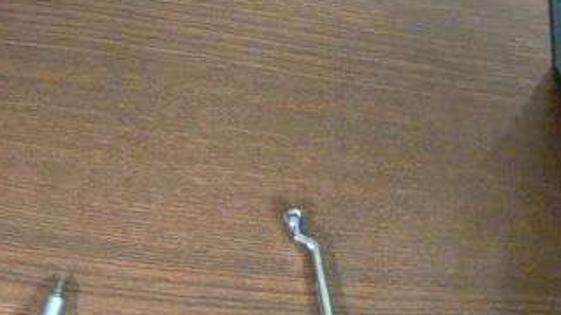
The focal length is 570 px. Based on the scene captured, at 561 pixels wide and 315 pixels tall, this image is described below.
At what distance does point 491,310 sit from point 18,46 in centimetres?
35.5

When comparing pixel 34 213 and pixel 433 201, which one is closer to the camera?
pixel 34 213

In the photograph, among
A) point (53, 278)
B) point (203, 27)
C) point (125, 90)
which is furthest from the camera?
point (203, 27)

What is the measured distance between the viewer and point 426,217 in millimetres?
381

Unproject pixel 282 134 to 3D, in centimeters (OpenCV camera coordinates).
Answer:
(0.0, -1.5, 38.6)

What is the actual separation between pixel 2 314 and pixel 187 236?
0.398 feet

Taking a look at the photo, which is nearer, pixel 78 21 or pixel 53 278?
pixel 53 278

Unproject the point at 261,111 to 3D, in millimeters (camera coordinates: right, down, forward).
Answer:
(-14, -31, 389)

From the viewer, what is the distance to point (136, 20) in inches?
15.70

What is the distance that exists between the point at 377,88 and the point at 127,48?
175 millimetres

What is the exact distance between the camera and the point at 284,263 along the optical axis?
357 millimetres

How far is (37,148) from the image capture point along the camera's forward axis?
0.358 meters

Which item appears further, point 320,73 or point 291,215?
point 320,73

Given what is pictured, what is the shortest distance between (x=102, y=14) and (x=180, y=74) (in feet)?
0.238

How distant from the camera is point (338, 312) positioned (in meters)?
0.353

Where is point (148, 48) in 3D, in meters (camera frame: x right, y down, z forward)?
(-0.092, -0.076, 0.393)

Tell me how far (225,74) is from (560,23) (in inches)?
9.70

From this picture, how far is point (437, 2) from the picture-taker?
1.433ft

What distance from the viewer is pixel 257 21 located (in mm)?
411

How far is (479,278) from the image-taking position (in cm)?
37.3

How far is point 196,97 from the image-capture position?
1.265 feet

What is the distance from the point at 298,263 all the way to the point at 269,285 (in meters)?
0.023

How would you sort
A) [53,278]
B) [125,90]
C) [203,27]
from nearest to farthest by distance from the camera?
[53,278] < [125,90] < [203,27]
